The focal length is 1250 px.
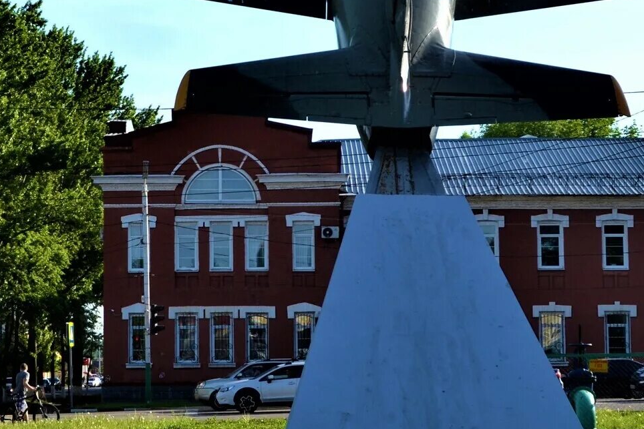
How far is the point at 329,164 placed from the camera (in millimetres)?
45058

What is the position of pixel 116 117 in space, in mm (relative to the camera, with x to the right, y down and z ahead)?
(-9366, -4417, 56291)

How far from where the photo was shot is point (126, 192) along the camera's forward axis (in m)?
44.5

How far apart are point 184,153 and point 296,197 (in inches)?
170

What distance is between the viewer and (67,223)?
49.3 m

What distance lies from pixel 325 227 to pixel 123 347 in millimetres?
8417

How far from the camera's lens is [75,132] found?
48.1 meters

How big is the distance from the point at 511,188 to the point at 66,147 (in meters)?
16.7

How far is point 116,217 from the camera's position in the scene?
146 ft

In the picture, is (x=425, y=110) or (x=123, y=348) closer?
(x=425, y=110)

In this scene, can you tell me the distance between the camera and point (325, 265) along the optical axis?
45126mm

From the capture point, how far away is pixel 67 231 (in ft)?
161

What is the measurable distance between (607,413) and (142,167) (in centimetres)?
2205

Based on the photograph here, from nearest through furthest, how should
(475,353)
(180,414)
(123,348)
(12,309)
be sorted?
(475,353)
(180,414)
(123,348)
(12,309)

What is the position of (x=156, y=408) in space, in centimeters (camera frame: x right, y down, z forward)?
(-514, 601, 3868)

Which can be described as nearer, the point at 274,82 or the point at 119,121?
the point at 274,82

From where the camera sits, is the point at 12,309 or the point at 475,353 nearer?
the point at 475,353

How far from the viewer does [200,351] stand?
4486 centimetres

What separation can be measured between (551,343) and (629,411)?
1670 cm

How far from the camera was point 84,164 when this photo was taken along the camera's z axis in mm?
49545

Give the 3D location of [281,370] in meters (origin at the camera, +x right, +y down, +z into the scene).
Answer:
(-1.19, 4.51, 36.32)

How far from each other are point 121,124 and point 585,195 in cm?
1714

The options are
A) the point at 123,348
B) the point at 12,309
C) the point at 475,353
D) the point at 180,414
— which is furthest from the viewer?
the point at 12,309
